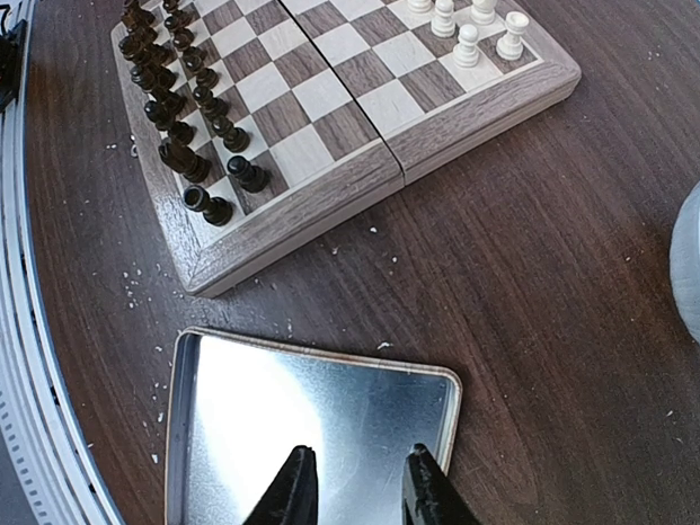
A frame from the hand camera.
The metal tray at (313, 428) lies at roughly 20.7 centimeters from the camera.
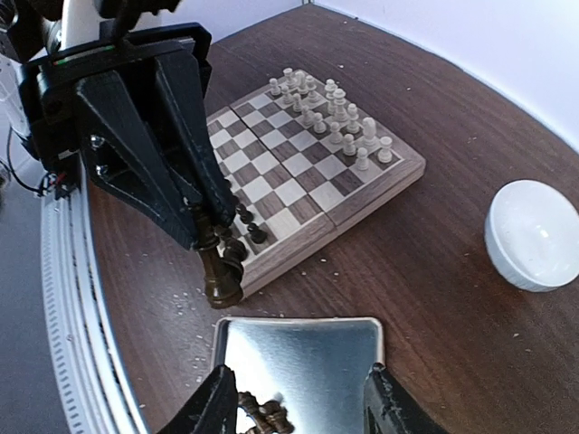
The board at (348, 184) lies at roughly 35.0 centimeters from the camera.
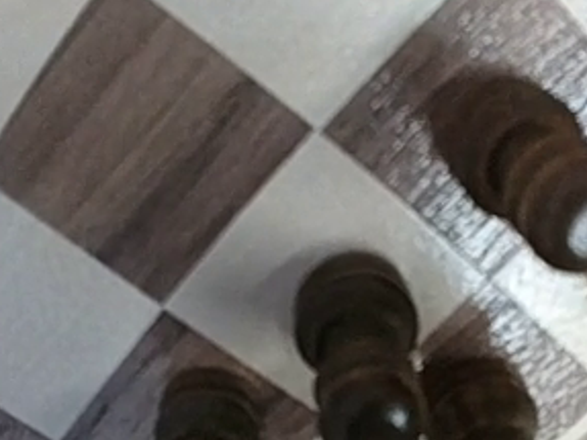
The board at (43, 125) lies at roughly 7.9 centimeters from the camera.
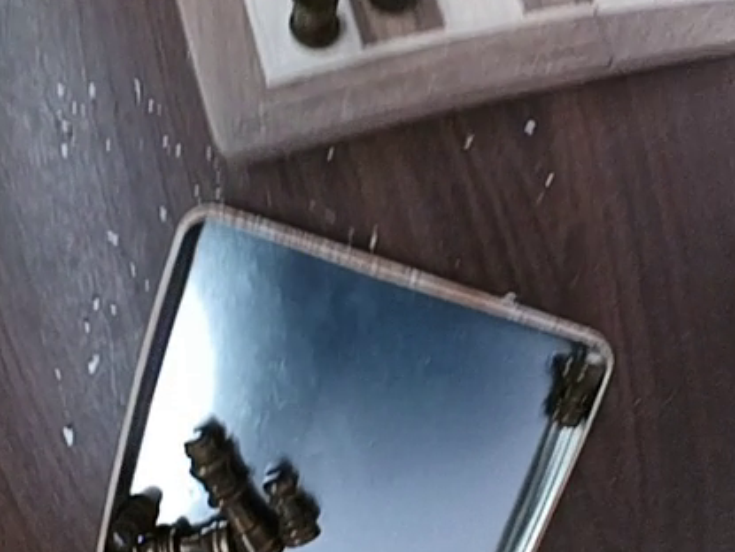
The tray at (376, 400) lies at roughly 22.1 centimeters from the camera.
